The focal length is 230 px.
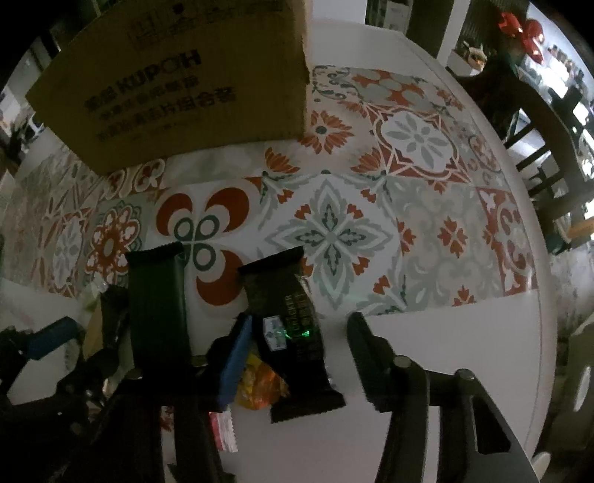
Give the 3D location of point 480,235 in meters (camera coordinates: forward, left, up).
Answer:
(0.138, -0.140, 0.016)

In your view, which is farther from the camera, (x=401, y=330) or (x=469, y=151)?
(x=469, y=151)

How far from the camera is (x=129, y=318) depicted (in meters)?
0.118

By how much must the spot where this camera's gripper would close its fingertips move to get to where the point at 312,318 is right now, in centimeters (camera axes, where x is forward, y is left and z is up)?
(-1.4, -0.5, 0.4)

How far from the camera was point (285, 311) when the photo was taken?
0.117 m

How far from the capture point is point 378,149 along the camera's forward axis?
0.529 ft

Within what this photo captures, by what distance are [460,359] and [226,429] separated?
0.153 meters

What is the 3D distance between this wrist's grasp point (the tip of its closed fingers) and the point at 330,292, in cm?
2.2

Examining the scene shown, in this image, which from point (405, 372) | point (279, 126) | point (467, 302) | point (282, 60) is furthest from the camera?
point (279, 126)

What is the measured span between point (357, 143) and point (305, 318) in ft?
0.453

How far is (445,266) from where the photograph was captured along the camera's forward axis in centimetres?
13.1

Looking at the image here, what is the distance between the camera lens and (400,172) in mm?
154

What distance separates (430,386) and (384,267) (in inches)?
3.15

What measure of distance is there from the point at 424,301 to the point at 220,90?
184 millimetres

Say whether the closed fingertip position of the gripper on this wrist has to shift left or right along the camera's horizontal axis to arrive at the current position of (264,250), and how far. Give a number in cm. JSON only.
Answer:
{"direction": "left", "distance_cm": 2.3}

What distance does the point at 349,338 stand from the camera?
113 millimetres

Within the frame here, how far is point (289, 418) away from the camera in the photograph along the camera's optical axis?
3.74 inches

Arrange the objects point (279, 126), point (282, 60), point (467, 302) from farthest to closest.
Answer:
point (279, 126) > point (467, 302) > point (282, 60)

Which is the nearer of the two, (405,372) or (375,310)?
(405,372)

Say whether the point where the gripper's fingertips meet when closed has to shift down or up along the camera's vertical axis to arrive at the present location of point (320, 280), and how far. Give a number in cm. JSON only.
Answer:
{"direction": "up", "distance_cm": 2.2}

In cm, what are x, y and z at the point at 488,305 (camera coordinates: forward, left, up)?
(12.1, -13.5, -3.6)

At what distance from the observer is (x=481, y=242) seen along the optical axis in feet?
0.446

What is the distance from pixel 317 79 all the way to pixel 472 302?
259 millimetres

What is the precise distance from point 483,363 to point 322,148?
0.658 feet

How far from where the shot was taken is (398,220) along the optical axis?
0.142 meters

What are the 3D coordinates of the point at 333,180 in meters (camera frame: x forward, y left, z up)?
(0.152, -0.023, 0.053)
